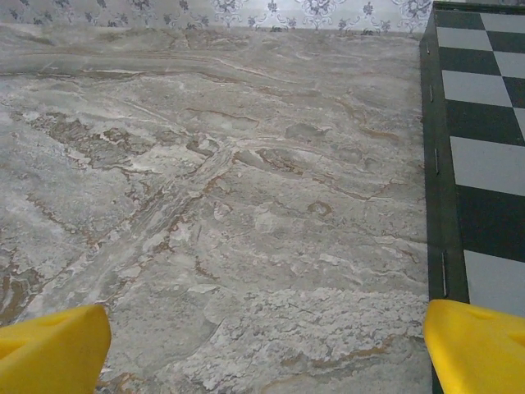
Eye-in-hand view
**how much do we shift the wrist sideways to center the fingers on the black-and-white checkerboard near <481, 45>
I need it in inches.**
right 7.0 in

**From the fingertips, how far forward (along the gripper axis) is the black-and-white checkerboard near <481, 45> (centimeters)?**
21.5 cm

